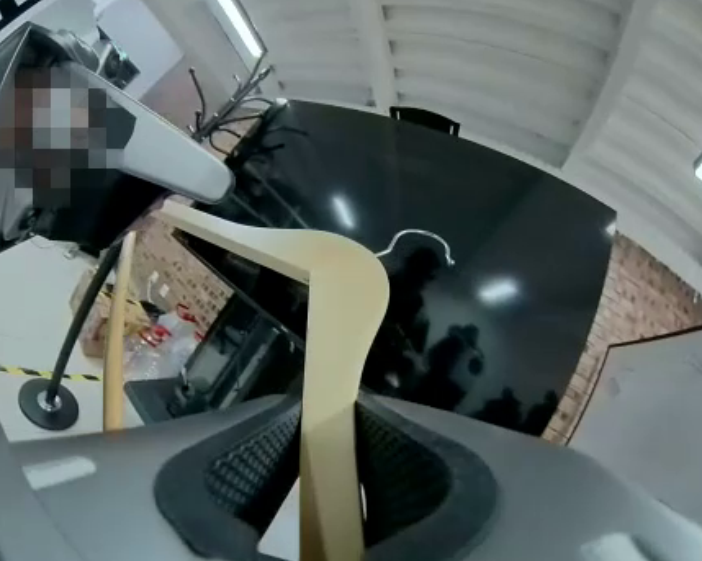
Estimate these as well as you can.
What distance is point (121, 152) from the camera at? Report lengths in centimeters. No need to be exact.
7 cm
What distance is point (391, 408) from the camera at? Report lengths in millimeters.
95 mm
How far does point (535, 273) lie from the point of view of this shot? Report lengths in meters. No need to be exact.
0.47 m
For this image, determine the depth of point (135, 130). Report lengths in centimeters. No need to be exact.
7 cm
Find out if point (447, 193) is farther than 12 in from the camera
Yes
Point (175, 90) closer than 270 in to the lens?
Yes
